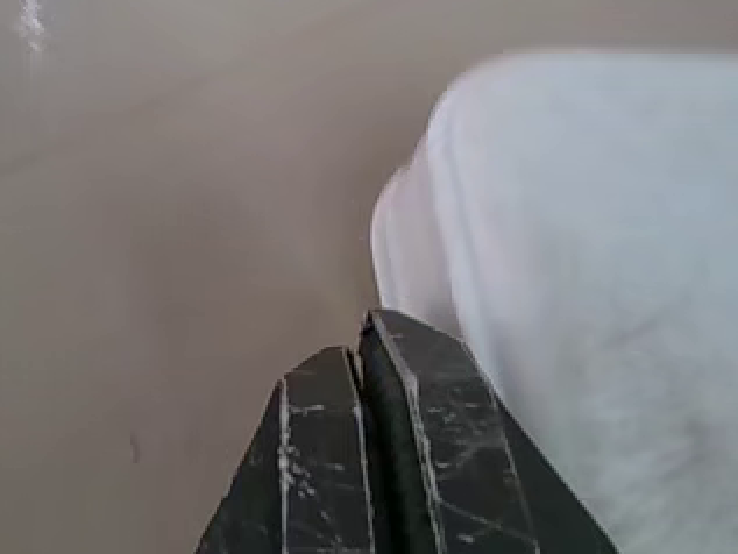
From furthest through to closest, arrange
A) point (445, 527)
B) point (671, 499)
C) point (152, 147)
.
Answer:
point (152, 147) → point (671, 499) → point (445, 527)

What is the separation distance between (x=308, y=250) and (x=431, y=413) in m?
0.059

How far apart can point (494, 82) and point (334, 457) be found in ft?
0.224

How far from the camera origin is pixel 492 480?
6.8 cm

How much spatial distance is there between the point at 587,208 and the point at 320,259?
0.120 feet

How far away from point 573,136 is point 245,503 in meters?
0.070

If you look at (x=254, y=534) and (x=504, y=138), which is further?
(x=504, y=138)

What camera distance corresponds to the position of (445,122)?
0.120m

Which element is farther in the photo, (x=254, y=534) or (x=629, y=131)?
(x=629, y=131)

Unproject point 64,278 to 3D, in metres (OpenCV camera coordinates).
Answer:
(-0.043, 0.000, 0.126)

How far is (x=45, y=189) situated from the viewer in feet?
0.436

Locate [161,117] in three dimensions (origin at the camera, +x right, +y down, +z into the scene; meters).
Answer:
(-0.033, -0.025, 0.144)

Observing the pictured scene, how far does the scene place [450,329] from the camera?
100 mm

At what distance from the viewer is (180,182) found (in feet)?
0.449

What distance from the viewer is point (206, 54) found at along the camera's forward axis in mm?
152

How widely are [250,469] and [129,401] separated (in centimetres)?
5.1

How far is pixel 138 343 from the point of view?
0.122 m

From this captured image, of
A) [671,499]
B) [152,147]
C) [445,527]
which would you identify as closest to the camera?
[445,527]

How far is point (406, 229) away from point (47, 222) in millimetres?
52

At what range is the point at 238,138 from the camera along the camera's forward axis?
14.3 cm

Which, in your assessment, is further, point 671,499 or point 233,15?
point 233,15

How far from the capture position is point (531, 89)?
0.398 feet

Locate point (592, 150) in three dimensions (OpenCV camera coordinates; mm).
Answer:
(27, -16, 117)
